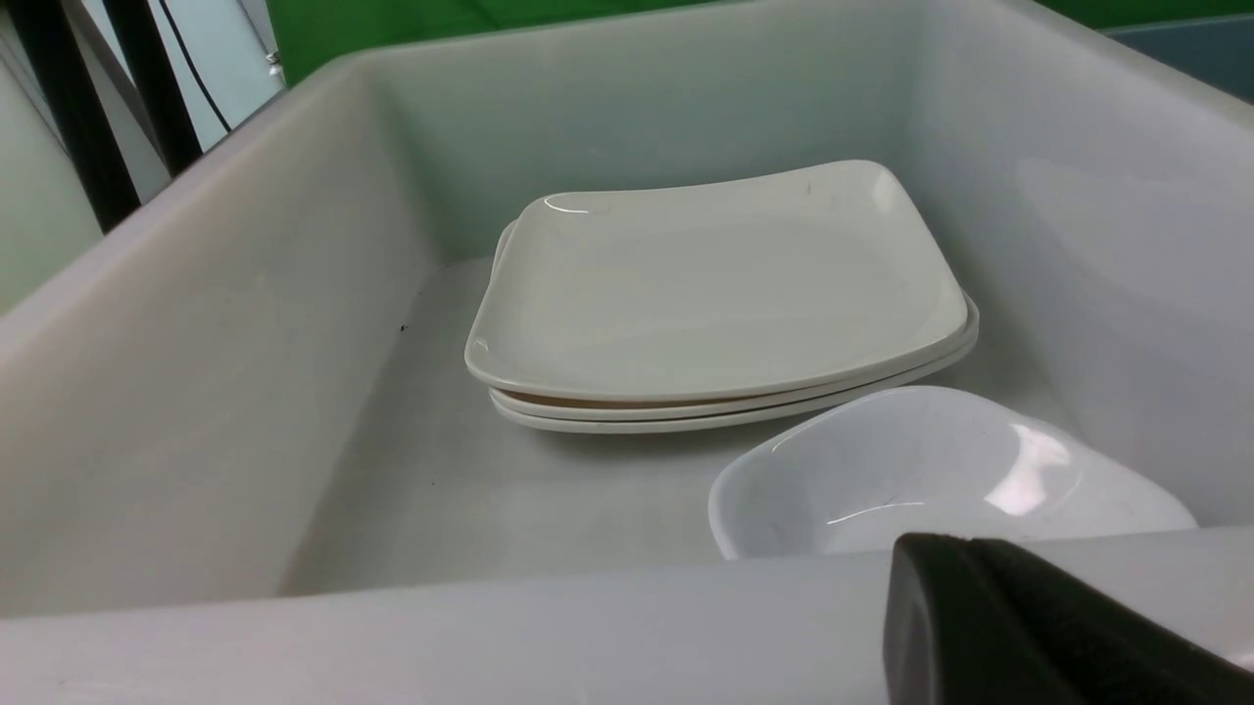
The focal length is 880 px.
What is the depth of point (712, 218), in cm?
54.3
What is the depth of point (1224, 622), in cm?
12.2
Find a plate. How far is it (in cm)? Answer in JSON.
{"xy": [750, 287], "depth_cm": 47.3}
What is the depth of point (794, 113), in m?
0.56
